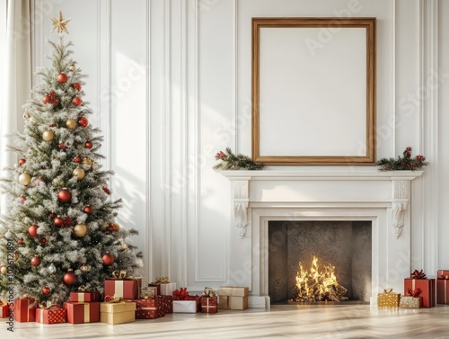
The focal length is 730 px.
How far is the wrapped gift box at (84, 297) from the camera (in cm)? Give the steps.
Edge pixels: (69, 297), (99, 296)
Real size ≈ 24.7 cm
Size in pixels = √((99 − 69)² + (297 − 296)²) = 30 px
Depth = focal length × real size / size in pixels = 730 × 24.7 / 30 = 601.0 cm
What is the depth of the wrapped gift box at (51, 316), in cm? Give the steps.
Edge pixels: (35, 315), (66, 315)
Real size ≈ 25.4 cm
Size in pixels = 66 − 35 = 31 px
Depth = focal length × real size / size in pixels = 730 × 25.4 / 31 = 598.1 cm
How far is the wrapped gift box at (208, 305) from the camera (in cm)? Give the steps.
Edge pixels: (200, 304), (217, 304)
Real size ≈ 16.3 cm
Size in pixels = 217 − 200 = 17 px
Depth = focal length × real size / size in pixels = 730 × 16.3 / 17 = 699.9 cm
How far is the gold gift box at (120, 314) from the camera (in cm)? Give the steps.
Edge pixels: (99, 313), (135, 312)
Real size ≈ 29.1 cm
Size in pixels = √((135 − 99)² + (313 − 312)²) = 36 px
Depth = focal length × real size / size in pixels = 730 × 29.1 / 36 = 590.1 cm
